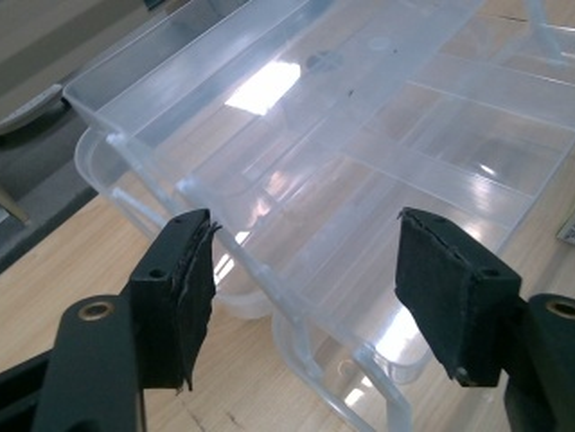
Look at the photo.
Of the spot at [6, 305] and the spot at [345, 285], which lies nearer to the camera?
The spot at [345, 285]
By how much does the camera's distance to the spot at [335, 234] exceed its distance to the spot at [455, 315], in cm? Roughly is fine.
About 27cm
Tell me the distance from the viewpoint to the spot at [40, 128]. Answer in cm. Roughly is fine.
About 165cm
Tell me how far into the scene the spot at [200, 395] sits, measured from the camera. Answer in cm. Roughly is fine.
About 30cm
